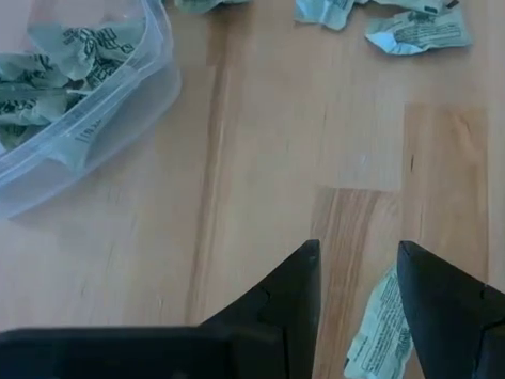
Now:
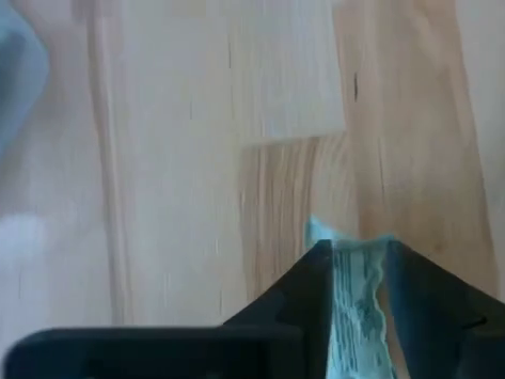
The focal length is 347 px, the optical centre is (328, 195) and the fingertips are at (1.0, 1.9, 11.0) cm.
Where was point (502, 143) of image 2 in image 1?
out of view
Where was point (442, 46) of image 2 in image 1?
[475, 149]
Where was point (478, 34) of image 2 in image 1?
[500, 149]
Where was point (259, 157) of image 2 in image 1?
[334, 195]
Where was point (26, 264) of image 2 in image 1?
[119, 249]
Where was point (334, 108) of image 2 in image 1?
[395, 173]
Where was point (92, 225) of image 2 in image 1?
[185, 226]
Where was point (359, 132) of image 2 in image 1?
[409, 195]
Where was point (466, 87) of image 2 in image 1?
[486, 181]
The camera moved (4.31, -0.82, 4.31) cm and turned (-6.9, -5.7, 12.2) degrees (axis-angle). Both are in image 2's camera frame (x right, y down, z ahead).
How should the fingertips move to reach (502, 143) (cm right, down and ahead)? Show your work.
In image 1: out of view, so can't triangulate
Estimated depth: about 11.5 cm
Right of the camera = (x - centre x) * depth / focal length = (502 - 328) * 11.5 / 347 = 5.8 cm
Down from the camera = (y - centre y) * depth / focal length = (143 - 195) * 11.5 / 347 = -1.7 cm
From the fingertips = (right, down, depth) - fingertips = (5.8, -1.7, 11.5) - (1.0, 1.9, 11.0) = (4.8, -3.6, 0.5) cm
Would the fingertips close on that exact spot? no
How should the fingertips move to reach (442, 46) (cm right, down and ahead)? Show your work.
In image 1: (475, 149)
Lens distortion: small
Without the rotation = (475, 149) rotated by (6.9, 5.7, -12.2) degrees = (504, 66)
Disparity in x = 504 - 442 = 62 px
Pixels from centre = 504 - 328 = 176 px
Depth = (focal length * move right - pixels from centre * move ahead) / disparity = (347 * 4.31 - 176 * 4.31) / 62 = (1495.57 - 758.56) / 62 = 737.01 / 62 = 11.9 cm
Right of the camera = (x - centre x) * depth / focal length = (442 - 328) * 11.9 / 347 = 3.9 cm
Down from the camera = (y - centre y) * depth / focal length = (46 - 195) * 11.9 / 347 = -5.1 cm
From the fingertips = (right, down, depth) - fingertips = (3.9, -5.1, 11.9) - (1.0, 1.9, 11.0) = (2.9, -7.0, 0.9) cm
Would the fingertips close on that exact spot? no
